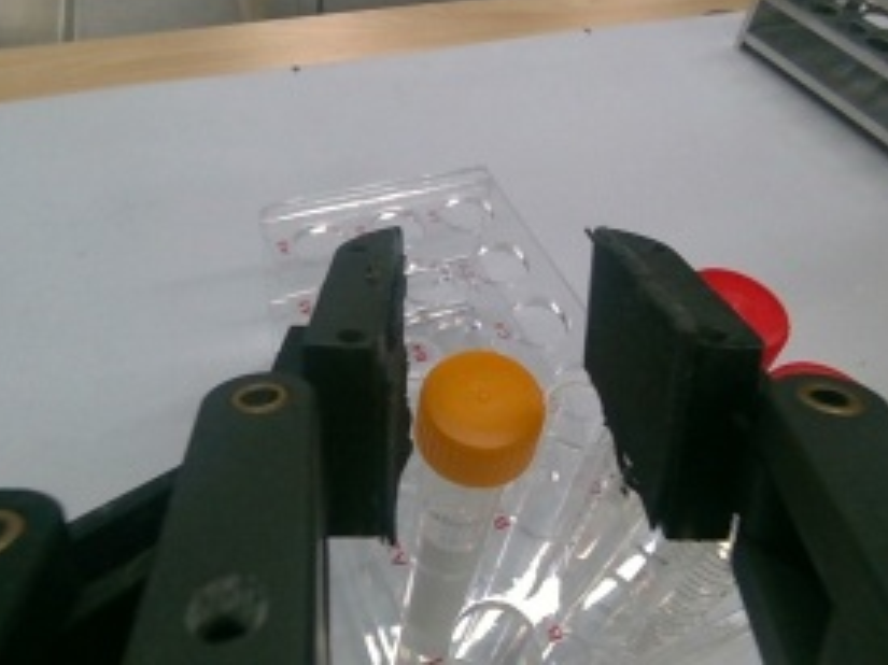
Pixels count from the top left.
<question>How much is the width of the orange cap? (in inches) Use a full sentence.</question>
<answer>The width of the orange cap is 0.7 in.</answer>
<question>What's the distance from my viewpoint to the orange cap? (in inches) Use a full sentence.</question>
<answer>The range from the camera to the orange cap is 3.8 in.</answer>
